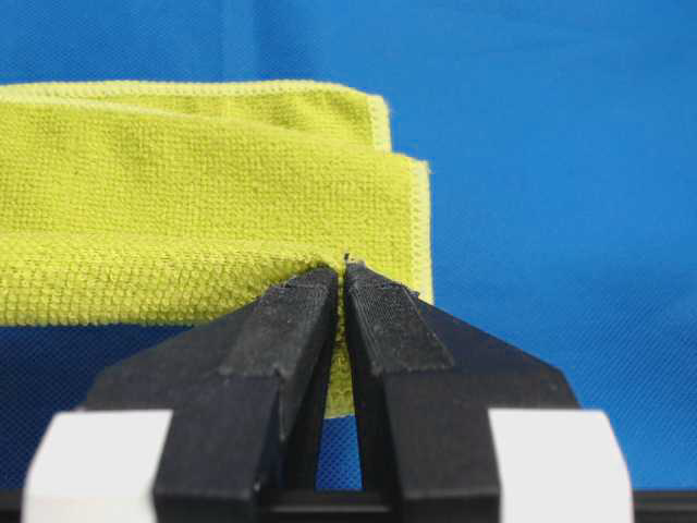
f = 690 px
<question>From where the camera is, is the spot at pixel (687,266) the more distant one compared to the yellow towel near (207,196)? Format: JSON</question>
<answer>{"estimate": true}</answer>
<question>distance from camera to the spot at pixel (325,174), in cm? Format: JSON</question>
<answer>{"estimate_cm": 20.2}</answer>
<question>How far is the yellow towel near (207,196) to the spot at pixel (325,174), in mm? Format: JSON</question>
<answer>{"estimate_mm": 34}</answer>
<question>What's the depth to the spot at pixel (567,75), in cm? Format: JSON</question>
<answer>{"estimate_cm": 25.1}</answer>
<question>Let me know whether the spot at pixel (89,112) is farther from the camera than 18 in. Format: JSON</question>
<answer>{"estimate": false}</answer>
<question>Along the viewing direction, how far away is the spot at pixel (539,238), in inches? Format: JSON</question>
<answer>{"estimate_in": 9.0}</answer>
